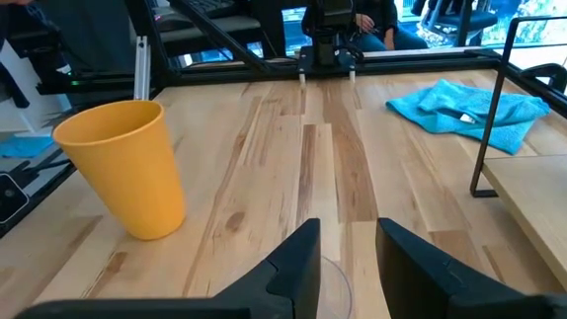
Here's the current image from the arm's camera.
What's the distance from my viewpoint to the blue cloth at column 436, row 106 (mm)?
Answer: 520 millimeters.
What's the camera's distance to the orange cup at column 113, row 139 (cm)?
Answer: 24.5 centimeters.
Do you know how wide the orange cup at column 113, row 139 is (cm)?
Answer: 7.7 centimeters.
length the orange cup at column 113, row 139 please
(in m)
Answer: 0.134 meters.
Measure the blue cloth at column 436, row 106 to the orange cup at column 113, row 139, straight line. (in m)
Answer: 0.451 meters.
